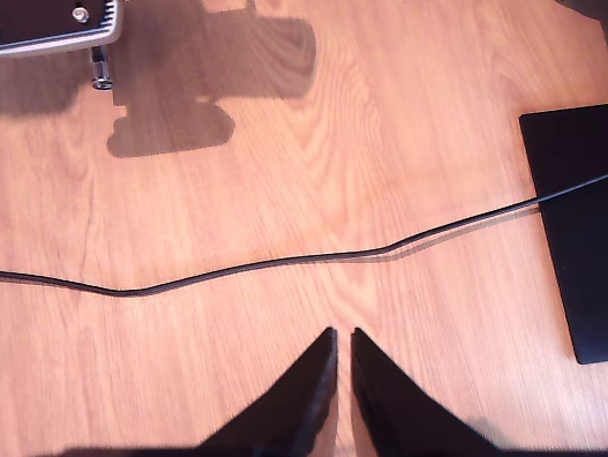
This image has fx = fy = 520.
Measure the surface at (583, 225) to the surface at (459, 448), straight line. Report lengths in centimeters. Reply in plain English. The straight-line distance between the surface at (583, 225) and the surface at (459, 448) is 34.4 cm.
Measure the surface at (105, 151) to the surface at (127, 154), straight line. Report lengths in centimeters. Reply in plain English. The straight-line distance between the surface at (105, 151) and the surface at (127, 154) is 1.6 cm.
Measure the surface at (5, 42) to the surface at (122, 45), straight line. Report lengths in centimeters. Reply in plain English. The straight-line distance between the surface at (5, 42) and the surface at (122, 45) is 16.0 cm.
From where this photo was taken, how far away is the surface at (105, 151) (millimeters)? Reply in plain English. Relative to the camera, the surface at (105, 151) sits at a depth of 397 mm.
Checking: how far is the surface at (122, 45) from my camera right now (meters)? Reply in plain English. In this image, the depth of the surface at (122, 45) is roughly 0.420 m.
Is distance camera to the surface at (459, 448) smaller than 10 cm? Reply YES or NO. YES.
